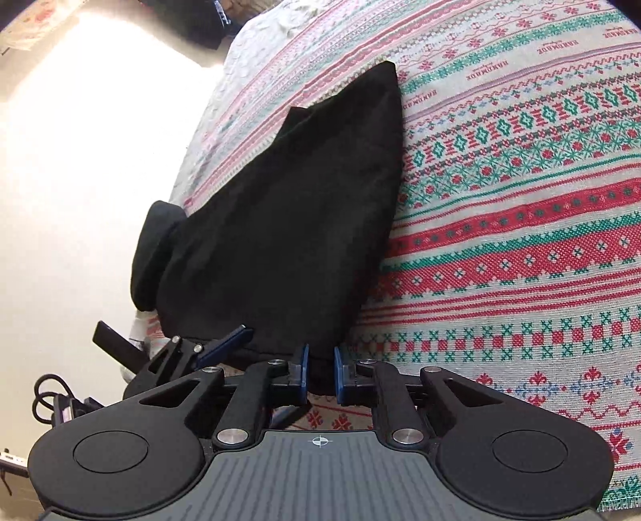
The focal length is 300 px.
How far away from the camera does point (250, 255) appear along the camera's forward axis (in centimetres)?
31.5

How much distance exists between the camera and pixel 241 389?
77mm

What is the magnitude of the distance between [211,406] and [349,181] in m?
0.20

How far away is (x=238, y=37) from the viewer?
3.763 feet

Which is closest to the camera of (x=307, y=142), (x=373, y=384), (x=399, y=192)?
(x=373, y=384)

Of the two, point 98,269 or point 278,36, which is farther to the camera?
point 98,269

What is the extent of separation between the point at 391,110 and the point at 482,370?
0.21m

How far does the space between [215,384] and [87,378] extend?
62.39 inches

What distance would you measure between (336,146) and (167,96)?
6.633 ft

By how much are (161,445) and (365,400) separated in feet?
0.20

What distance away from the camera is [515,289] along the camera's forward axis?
0.426 feet

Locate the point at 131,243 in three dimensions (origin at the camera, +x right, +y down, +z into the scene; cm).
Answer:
(-102.1, -18.3, 136.1)

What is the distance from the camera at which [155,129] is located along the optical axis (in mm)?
1504

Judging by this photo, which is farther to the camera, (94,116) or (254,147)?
(94,116)

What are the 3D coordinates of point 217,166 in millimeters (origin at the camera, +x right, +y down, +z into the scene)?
(-234, -248, 604)

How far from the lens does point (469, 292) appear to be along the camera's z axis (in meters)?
0.15

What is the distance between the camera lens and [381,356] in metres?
0.18

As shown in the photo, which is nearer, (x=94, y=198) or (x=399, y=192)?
(x=399, y=192)

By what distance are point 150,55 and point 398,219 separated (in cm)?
241.0

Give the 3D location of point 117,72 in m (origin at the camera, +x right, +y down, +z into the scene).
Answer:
(-1.386, -1.387, 1.298)

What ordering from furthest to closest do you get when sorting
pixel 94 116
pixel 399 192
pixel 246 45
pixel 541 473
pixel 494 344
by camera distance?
pixel 94 116
pixel 246 45
pixel 399 192
pixel 494 344
pixel 541 473

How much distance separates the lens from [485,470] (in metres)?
0.04

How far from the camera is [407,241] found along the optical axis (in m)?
0.19
